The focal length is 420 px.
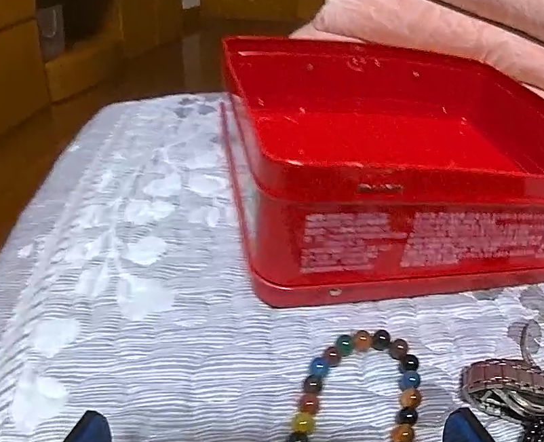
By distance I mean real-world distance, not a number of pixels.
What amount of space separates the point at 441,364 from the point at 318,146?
191 millimetres

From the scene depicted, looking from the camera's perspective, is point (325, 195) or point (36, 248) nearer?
point (325, 195)

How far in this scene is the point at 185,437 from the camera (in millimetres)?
123

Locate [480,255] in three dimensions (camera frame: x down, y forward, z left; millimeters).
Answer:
(13, 173, -95)

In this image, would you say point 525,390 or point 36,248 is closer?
point 525,390

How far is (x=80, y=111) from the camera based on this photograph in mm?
1589

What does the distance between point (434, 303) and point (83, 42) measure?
211.9 cm

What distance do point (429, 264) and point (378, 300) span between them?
0.028 meters

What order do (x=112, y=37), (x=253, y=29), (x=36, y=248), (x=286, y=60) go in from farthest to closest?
(x=253, y=29) → (x=112, y=37) → (x=286, y=60) → (x=36, y=248)

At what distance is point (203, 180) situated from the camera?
0.833 ft

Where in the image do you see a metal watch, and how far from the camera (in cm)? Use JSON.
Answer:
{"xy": [513, 394], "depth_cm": 12.8}

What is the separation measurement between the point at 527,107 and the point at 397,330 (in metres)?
0.255

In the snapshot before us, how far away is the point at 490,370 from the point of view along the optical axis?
0.457ft

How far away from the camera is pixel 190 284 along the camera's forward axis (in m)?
0.182

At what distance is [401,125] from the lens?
1.159 feet

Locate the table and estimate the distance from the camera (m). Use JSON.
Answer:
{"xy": [140, 252], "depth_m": 0.197}

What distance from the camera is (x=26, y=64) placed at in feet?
4.478

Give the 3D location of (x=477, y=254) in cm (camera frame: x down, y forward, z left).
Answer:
(1.3, 17.3, -9.3)

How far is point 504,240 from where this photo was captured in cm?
17.0

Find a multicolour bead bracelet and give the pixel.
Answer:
(355, 418)
